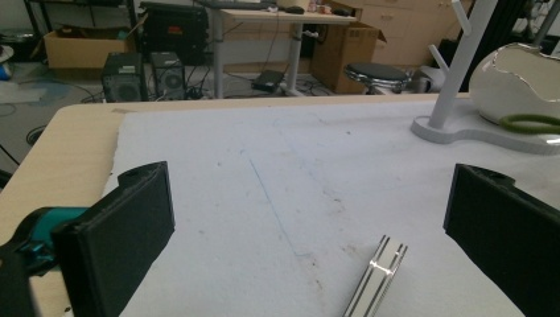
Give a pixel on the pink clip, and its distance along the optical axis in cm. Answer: I can't see the pink clip here.
